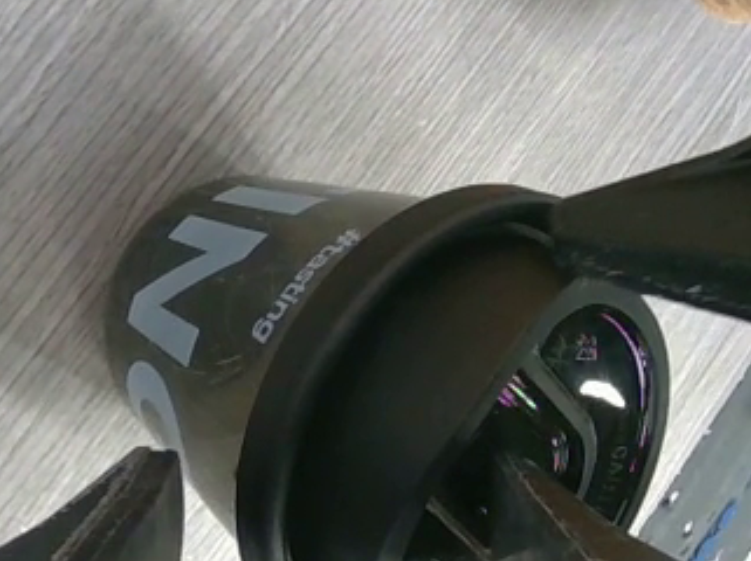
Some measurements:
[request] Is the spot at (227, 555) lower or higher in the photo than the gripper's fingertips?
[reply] lower
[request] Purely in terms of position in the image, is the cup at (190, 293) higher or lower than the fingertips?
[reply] higher
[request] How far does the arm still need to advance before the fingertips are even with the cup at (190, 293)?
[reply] approximately 32 millimetres
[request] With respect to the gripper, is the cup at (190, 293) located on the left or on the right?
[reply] left
